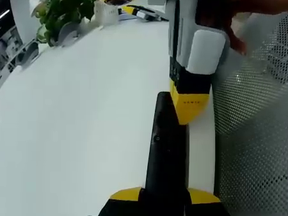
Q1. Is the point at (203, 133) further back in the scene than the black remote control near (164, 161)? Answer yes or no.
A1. Yes.

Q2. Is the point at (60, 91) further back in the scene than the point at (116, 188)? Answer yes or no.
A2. Yes.

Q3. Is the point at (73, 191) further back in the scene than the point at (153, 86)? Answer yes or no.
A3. No.

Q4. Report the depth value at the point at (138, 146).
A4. Around 14.5cm.

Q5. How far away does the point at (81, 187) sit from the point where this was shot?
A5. Around 12.3cm.

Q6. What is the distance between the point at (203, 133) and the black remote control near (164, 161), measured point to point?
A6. Around 6.5cm.

